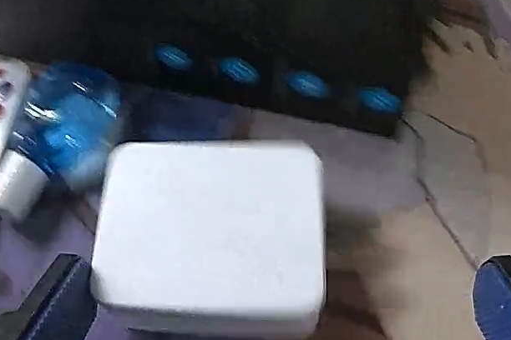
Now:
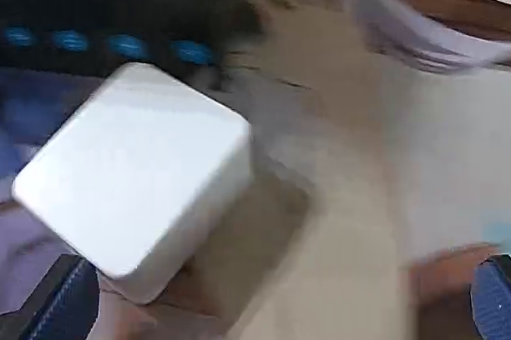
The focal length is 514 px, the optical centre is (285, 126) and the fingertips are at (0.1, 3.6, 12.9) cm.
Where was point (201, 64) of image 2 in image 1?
[390, 113]
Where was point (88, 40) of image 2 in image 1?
[259, 72]
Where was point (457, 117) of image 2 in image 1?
out of view
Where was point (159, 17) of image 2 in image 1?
[347, 58]
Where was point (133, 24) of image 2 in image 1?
[315, 62]
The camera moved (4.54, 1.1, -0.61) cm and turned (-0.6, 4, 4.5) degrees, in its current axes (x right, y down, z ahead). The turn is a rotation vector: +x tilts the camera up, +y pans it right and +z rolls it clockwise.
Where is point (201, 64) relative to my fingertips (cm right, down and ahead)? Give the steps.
Match in image 1: (390, 113)
Lens distortion: small
Corrected for the turn = (390, 113) rotated by (0.6, -4, -4.5) degrees = (352, 101)
Shift in x = 352 - 201 = 151 px
Pixels from centre = 352 - 285 = 67 px
Depth = (focal length · move right - pixels from centre · move ahead) / shift = (514 · 4.54 - 67 · (-0.61)) / 151 = (2333.56 - (-40.87)) / 151 = 2374.43 / 151 = 15.7 cm
Right of the camera = (x - centre x) · depth / focal length = (201 - 285) · 15.7 / 514 = -2.6 cm
Down from the camera = (y - centre y) · depth / focal length = (64 - 126) · 15.7 / 514 = -1.9 cm
From the fingertips = (right, down, depth) - fingertips = (-2.6, -1.9, 15.7) - (0.1, 3.6, 12.9) = (-2.7, -5.5, 2.8) cm
If I closed now, would that point be between the fingertips? no
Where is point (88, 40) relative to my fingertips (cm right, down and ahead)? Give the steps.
Match in image 1: (259, 72)
Lens distortion: too large to triangulate
Estimated depth ≈ 15.4 cm
Right of the camera ≈ -6.3 cm
Down from the camera ≈ -2.8 cm
From the fingertips = (right, down, depth) - fingertips = (-6.3, -2.8, 15.4) - (0.1, 3.6, 12.9) = (-6.4, -6.4, 2.5) cm
If I closed now, would that point be between the fingertips? no
